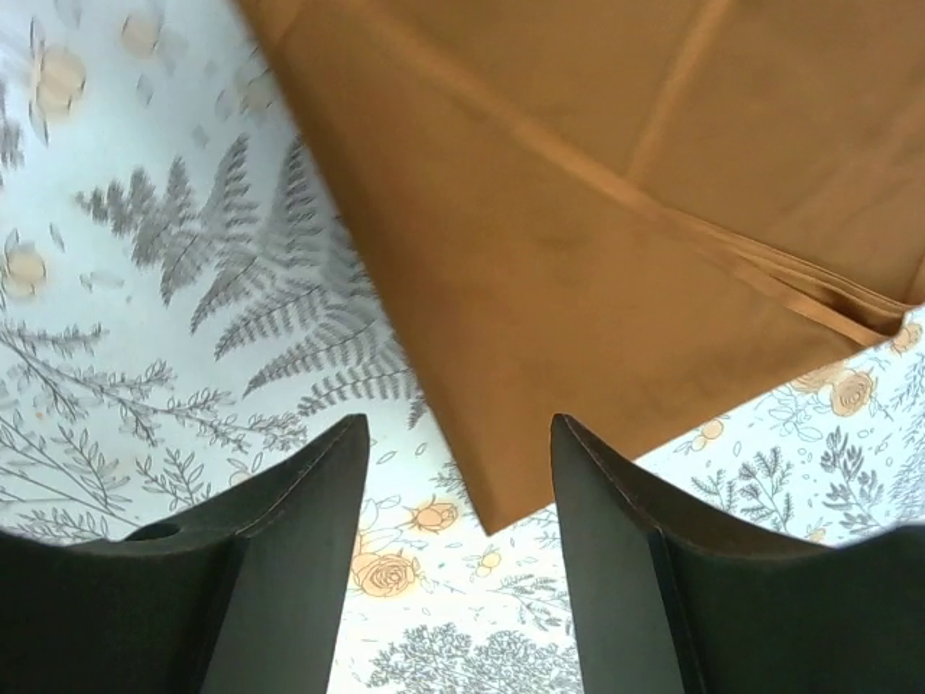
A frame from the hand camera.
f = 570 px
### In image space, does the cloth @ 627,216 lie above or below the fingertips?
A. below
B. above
B

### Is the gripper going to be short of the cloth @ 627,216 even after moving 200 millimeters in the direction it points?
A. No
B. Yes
A

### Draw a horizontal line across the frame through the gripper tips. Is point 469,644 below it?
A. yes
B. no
A

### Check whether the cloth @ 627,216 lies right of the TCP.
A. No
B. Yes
B

